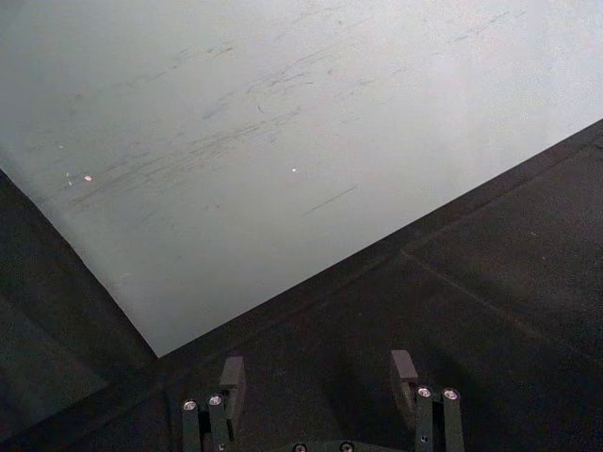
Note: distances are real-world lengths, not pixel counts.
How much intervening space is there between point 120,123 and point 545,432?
64.7 cm

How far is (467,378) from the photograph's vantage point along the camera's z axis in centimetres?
27.9

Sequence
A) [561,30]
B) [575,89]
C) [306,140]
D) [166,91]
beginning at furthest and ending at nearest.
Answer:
[575,89]
[561,30]
[306,140]
[166,91]

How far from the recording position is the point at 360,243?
81.8 centimetres

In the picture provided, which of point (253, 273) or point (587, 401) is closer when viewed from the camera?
point (587, 401)

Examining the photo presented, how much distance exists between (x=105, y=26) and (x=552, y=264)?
0.657 metres

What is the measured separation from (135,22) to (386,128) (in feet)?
1.581

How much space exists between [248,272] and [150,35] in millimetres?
448

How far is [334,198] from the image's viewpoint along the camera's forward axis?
0.762 m

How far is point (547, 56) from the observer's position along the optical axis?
83.7 cm

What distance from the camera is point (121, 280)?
26.38 inches

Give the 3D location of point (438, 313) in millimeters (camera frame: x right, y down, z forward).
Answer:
(122, 83, 332)

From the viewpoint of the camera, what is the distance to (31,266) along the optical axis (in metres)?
0.548

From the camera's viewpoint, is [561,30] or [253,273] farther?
[561,30]

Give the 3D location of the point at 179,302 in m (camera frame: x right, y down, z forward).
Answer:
(-0.239, 0.160, 0.718)

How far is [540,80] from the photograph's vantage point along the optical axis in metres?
0.851

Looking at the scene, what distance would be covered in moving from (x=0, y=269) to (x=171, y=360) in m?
0.323

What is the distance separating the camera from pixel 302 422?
0.926ft

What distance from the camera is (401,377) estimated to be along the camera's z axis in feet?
0.518

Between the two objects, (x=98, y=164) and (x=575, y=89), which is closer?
(x=98, y=164)

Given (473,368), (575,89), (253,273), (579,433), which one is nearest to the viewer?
(579,433)

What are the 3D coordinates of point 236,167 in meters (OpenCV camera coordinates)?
(-0.120, -0.097, 0.677)

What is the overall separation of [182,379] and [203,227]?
36.0 cm
